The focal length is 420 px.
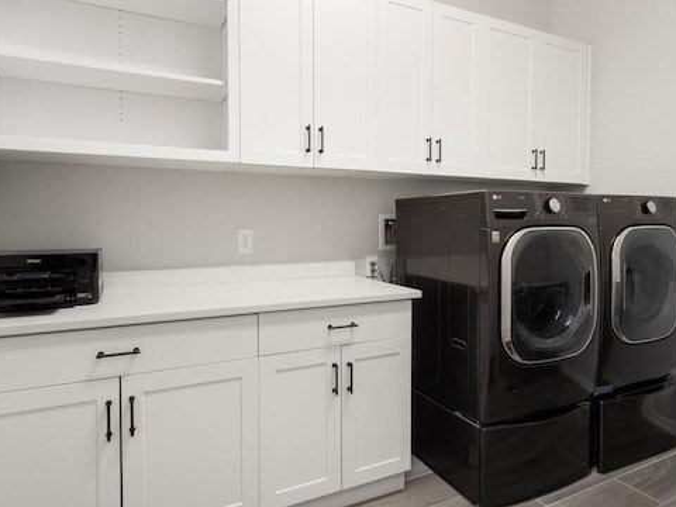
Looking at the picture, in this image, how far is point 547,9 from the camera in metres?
2.96

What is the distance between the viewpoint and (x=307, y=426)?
164cm

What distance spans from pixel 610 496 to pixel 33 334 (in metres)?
2.30

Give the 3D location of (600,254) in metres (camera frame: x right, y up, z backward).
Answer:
(1.26, 0.00, -2.03)

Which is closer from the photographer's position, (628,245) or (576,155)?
(628,245)

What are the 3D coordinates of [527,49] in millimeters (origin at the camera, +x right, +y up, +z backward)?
(1097, 1181, -2417)

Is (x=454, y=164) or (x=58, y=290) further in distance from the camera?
(x=454, y=164)

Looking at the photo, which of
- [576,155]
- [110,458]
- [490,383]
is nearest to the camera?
[110,458]

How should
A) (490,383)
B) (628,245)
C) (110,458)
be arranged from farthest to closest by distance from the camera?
1. (628,245)
2. (490,383)
3. (110,458)

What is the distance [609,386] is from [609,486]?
17.2 inches

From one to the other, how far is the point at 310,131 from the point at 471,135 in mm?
945

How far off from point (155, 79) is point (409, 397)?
1700mm

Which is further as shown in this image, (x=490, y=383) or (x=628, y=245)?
(x=628, y=245)

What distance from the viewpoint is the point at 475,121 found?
2.27 meters

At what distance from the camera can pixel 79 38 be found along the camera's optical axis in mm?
1693

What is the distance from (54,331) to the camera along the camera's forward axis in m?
1.24

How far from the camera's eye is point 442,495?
73.2 inches

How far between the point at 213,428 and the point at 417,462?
3.72 ft

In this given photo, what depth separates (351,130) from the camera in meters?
1.95

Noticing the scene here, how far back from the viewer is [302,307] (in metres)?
1.60

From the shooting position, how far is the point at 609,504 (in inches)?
70.3

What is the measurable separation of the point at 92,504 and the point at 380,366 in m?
1.10

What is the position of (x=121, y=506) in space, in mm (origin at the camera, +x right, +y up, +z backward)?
(-699, -815, -1363)
